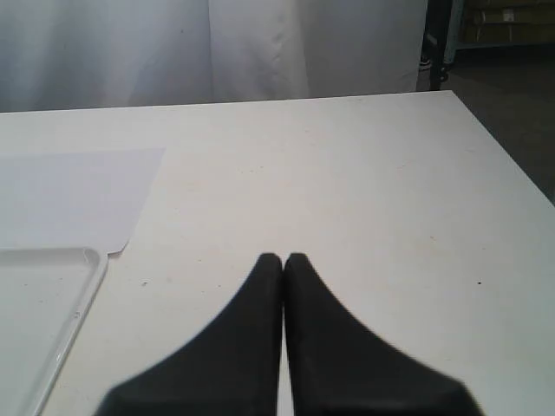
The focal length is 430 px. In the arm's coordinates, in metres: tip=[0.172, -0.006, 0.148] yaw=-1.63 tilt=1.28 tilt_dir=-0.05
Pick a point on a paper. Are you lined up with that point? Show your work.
Paper: at (68, 199)
Going straight down, the gripper lands: below the picture
Error right in the picture ~ -0.235 m
Error up in the picture ~ 0.299 m
Picture right, in the arm's axes = (cos(yaw), sin(yaw)) = (cos(-1.63), sin(-1.63)) = (-0.059, -0.998)
Picture up, in the arm's axes = (-sin(yaw), cos(yaw)) = (0.998, -0.059)
Move = error right * picture right + error up * picture up = -0.235 * (-0.059, -0.998) + 0.299 * (0.998, -0.059) = (0.312, 0.217) m
New position = tip + move = (0.172, -0.006) + (0.312, 0.217) = (0.484, 0.211) m
Distance to move = sqrt(0.312**2 + 0.217**2) = 0.380 m
Lined up (within 0.02 m)? 0.380 >= 0.02, so no
